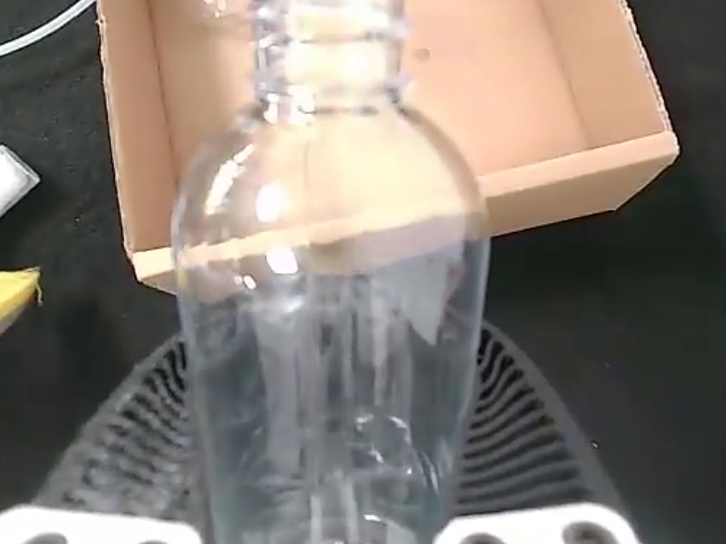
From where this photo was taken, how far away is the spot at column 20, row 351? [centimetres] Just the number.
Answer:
22.1
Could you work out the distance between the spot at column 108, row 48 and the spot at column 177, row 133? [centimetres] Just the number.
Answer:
4.6
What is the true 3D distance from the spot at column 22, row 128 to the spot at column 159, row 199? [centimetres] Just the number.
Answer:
7.2
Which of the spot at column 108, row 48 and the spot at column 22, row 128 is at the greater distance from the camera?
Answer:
spot at column 22, row 128
